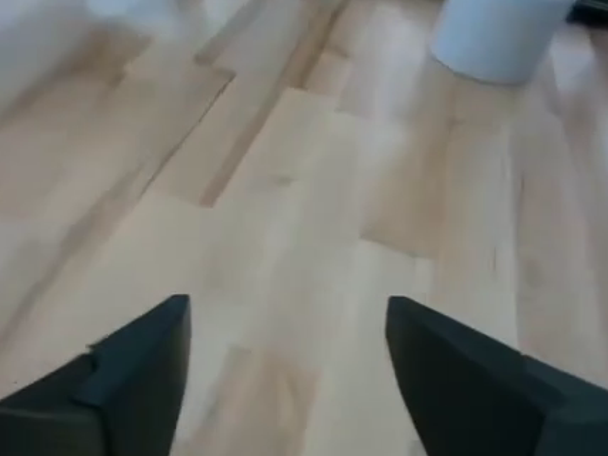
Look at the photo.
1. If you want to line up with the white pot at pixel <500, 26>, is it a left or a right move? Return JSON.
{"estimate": "right"}
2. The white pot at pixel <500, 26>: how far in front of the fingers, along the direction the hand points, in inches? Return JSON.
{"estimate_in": 12.7}
